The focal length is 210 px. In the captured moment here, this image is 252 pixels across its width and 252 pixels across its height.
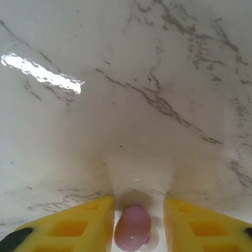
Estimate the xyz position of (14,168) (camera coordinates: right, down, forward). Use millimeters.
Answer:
(-46, 18, 88)

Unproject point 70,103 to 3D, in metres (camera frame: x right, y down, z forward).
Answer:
(-0.018, -0.007, 0.068)

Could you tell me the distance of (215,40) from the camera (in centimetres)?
5.2

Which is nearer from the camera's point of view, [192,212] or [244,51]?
[244,51]

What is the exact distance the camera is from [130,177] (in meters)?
0.083

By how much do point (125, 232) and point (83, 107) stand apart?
5.5cm

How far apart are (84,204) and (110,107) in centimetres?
4.1

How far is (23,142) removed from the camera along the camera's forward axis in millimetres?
79

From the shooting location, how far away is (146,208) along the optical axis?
9.3cm

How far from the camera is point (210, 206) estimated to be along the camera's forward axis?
3.47 inches

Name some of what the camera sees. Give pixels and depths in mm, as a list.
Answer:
- loose earbud (132,227): 85 mm

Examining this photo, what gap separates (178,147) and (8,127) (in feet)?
0.200

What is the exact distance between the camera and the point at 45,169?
8.6 centimetres

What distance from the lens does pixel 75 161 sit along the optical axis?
0.268 feet

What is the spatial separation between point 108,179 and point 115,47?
0.171 feet

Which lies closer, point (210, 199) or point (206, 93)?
point (206, 93)

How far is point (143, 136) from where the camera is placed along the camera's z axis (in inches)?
2.80
